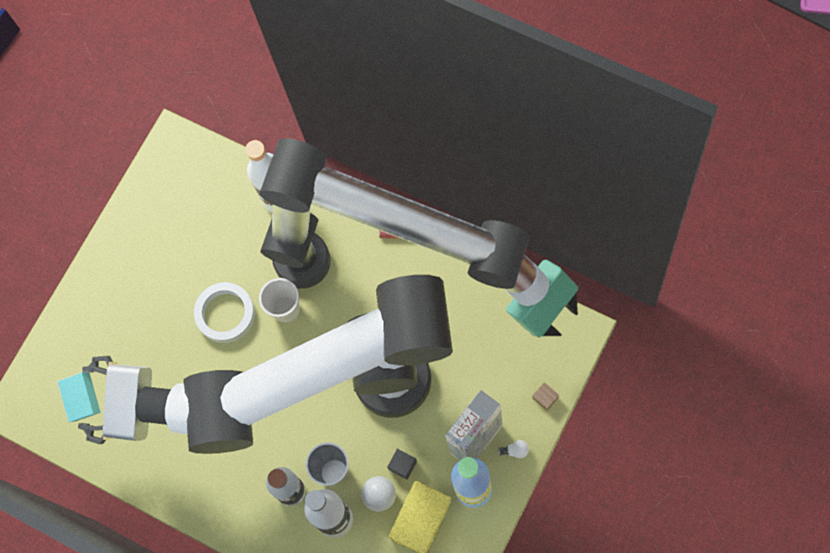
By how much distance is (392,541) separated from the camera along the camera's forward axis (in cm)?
235.7

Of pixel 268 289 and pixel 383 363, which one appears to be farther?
pixel 268 289

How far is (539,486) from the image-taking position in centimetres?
322.5

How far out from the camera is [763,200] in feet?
11.080

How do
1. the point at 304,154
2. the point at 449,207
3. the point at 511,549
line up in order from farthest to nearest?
the point at 449,207 > the point at 511,549 > the point at 304,154

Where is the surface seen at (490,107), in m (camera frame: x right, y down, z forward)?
(0.141, -0.316, 2.677)

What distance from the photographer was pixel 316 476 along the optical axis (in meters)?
2.342

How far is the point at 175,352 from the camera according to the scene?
248.0 centimetres

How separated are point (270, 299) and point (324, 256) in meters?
0.120

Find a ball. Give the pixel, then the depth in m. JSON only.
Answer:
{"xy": [378, 493], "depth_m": 2.325}

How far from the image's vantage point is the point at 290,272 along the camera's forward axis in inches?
97.20

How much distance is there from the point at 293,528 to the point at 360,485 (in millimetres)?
132

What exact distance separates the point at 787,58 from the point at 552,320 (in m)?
1.492

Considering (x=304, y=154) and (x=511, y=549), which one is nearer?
(x=304, y=154)

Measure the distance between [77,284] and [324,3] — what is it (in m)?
0.675

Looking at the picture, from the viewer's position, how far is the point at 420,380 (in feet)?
7.861

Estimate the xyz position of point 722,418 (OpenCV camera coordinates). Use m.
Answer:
(0.695, 0.321, 3.236)

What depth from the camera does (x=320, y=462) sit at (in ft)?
7.789

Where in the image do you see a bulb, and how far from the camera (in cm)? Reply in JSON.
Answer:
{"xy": [515, 449], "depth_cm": 235.8}
